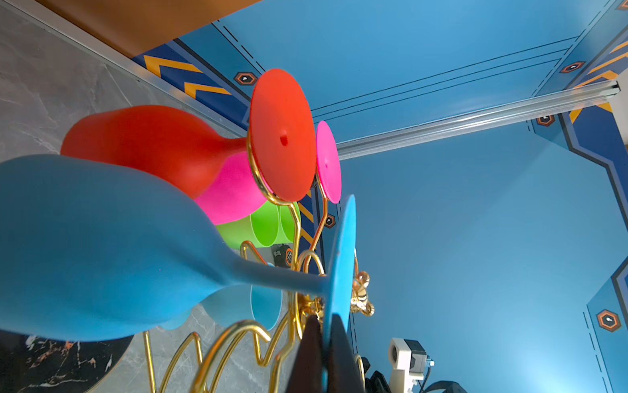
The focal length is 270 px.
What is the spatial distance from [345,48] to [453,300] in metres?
0.69

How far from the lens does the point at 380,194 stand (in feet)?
2.86

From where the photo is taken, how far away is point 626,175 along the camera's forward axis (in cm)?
65.3

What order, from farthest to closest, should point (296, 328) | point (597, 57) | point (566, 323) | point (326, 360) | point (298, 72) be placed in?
1. point (566, 323)
2. point (597, 57)
3. point (298, 72)
4. point (296, 328)
5. point (326, 360)

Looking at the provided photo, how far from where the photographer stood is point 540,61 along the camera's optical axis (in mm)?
555

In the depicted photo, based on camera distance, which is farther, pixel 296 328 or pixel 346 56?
pixel 346 56

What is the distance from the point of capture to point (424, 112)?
0.74 m

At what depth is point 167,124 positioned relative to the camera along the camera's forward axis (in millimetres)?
182

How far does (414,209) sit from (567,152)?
0.43 m

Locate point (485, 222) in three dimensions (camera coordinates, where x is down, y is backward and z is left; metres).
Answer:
(0.068, -0.755, -0.492)

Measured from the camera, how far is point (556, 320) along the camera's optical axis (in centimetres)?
67.5

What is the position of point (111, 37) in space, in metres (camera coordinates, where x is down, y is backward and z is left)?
(-0.222, -0.399, 0.301)

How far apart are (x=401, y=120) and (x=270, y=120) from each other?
0.71m

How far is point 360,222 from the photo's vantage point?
2.905 feet

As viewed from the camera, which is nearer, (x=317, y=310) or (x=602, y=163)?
(x=317, y=310)

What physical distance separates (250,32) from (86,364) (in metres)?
0.45

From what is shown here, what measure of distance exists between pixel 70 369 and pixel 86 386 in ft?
0.09

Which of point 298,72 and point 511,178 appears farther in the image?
point 511,178

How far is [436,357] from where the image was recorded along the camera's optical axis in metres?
0.76

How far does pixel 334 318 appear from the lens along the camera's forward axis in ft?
0.30

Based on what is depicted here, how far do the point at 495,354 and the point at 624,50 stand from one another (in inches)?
28.86

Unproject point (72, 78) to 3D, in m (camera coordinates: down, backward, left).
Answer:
(-0.139, -0.340, 0.302)

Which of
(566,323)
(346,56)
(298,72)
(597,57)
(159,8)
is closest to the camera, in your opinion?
(159,8)
